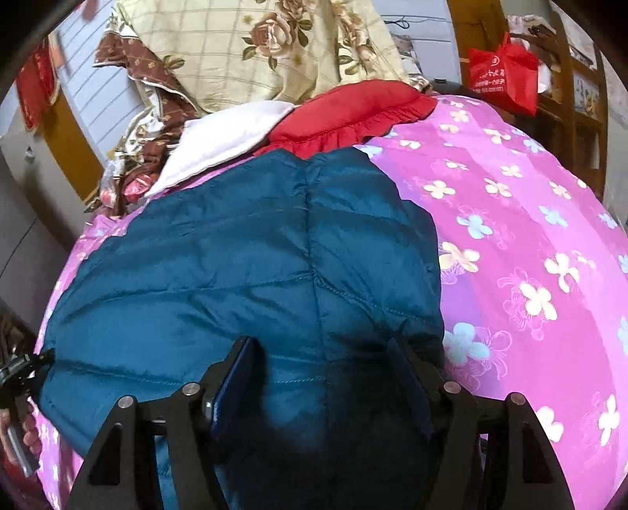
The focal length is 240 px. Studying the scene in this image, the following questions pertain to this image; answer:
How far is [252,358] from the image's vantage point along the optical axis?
10.8cm

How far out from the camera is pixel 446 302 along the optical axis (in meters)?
0.163

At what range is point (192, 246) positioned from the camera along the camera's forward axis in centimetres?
15.3

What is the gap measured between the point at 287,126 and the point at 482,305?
431 mm

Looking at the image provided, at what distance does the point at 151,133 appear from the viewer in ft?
2.022

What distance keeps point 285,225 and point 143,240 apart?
150mm

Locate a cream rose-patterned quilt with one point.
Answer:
(274, 51)

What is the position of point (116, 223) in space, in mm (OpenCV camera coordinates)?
(-746, -206, 657)

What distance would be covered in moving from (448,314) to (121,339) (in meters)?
0.232

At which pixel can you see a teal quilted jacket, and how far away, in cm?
(243, 266), 13.7 cm

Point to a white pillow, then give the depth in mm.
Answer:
[232, 137], 456 mm

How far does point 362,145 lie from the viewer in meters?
0.350

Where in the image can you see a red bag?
(498,74)

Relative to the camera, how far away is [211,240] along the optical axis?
0.153 m

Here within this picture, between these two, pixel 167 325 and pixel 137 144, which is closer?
pixel 167 325

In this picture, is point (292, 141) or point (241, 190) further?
point (292, 141)

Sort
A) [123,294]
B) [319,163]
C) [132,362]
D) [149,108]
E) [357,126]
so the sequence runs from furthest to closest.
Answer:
1. [149,108]
2. [357,126]
3. [319,163]
4. [123,294]
5. [132,362]

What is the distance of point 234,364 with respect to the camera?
0.089 meters

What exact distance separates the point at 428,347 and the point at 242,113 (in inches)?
25.51

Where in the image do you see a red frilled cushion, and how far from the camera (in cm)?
(353, 114), 37.0 cm

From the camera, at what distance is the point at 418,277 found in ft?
0.394

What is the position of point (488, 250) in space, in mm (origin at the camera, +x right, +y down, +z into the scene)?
(155, -25, 178)
